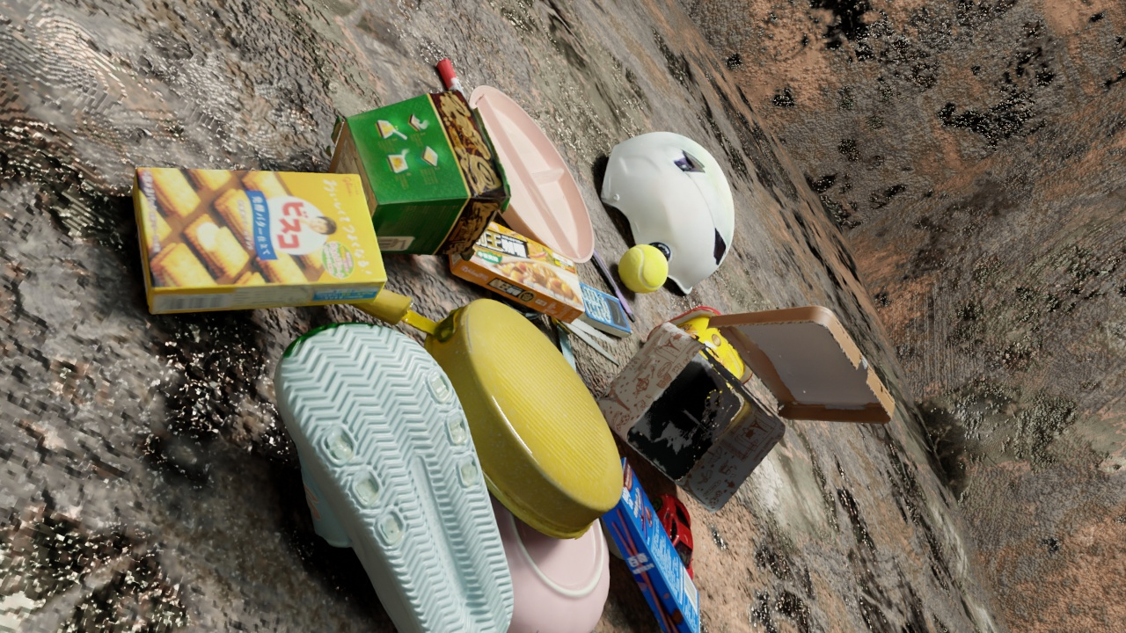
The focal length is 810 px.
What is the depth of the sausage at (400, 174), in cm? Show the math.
Endpoints: (400, 102), (410, 253)
True span ≈ 13.8 cm
Apparent span = √((410 - 400)² + (253 - 102)²) = 151 px
Depth = focal length × true span / apparent span = 810 × 13.8 / 151 = 74.0 cm
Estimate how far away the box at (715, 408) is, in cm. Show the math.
Endpoints: (626, 444), (847, 331)
True span ≈ 25.7 cm
Apparent span = √((847 - 626)² + (444 - 331)²) = 248 px
Depth = focal length × true span / apparent span = 810 × 25.7 / 248 = 83.9 cm
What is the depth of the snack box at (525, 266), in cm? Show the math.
Endpoints: (450, 255), (583, 313)
True span ≈ 14.4 cm
Apparent span = √((583 - 450)² + (313 - 255)²) = 145 px
Depth = focal length × true span / apparent span = 810 × 14.4 / 145 = 80.4 cm
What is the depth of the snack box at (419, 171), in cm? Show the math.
Endpoints: (331, 171), (505, 172)
True span ≈ 14.1 cm
Apparent span = √((505 - 331)² + (172 - 171)²) = 174 px
Depth = focal length × true span / apparent span = 810 × 14.1 / 174 = 65.6 cm
